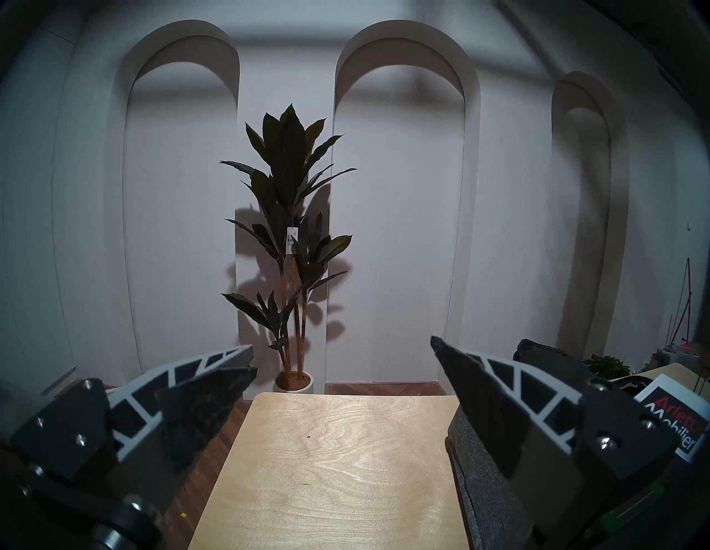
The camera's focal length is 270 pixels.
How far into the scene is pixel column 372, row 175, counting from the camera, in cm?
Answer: 157.2 cm
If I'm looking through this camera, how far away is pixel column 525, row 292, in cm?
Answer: 156.6 cm
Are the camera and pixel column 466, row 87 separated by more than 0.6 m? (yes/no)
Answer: yes
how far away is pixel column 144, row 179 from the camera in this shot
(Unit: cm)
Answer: 145.8 cm
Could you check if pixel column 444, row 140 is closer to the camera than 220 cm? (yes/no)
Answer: yes
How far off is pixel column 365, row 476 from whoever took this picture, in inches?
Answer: 13.2 in
